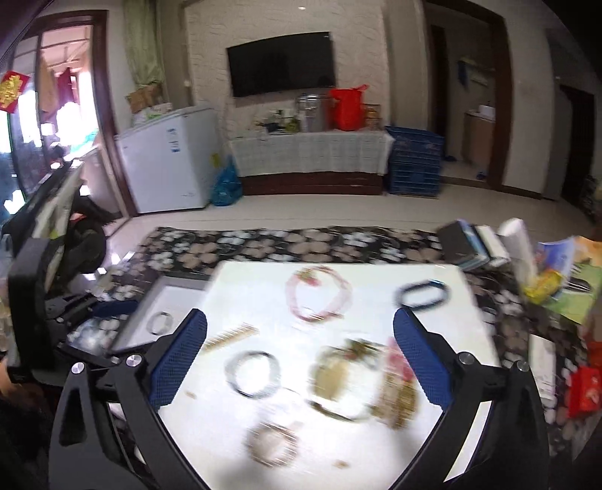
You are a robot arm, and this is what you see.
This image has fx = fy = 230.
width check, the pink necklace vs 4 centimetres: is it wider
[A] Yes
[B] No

A

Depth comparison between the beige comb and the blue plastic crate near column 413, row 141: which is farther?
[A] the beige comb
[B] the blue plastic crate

B

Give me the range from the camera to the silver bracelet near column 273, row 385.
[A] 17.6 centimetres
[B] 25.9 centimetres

A

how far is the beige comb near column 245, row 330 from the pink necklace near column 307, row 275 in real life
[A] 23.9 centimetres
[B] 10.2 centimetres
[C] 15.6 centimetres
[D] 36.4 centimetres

B

